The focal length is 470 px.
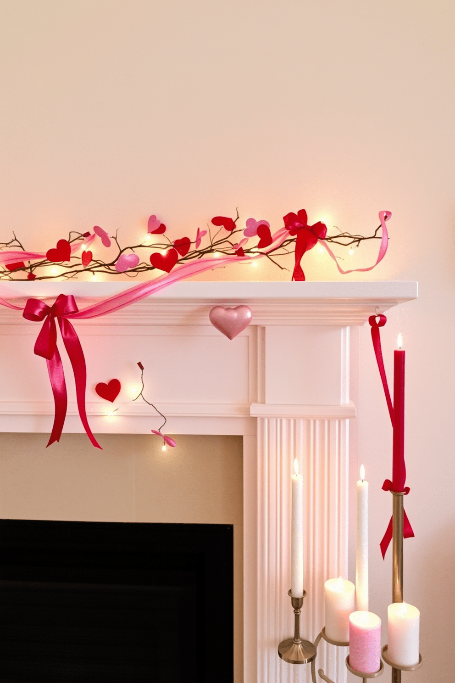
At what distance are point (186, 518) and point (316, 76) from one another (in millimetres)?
1000

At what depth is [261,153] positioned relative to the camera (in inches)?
41.4

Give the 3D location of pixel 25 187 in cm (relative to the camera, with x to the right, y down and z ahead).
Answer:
(-46, -35, 108)

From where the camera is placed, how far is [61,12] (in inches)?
42.0

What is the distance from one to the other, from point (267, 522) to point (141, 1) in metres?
1.16

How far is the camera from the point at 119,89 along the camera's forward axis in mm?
1066

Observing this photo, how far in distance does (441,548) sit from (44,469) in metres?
0.89

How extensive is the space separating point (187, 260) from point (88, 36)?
554mm

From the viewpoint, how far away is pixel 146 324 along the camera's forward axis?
948mm

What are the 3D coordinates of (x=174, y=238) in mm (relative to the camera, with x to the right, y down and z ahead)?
(-118, -230, 1062)

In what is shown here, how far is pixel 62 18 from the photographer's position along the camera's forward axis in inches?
42.1

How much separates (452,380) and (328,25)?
0.82 metres

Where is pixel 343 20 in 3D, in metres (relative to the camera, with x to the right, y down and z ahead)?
(0.25, -0.70, 1.03)

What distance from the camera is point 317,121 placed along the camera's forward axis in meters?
1.04

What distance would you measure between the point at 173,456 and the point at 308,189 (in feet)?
2.14

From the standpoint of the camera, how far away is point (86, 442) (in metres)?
1.03

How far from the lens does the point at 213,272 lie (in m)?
1.04

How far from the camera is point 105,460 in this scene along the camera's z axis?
1026mm
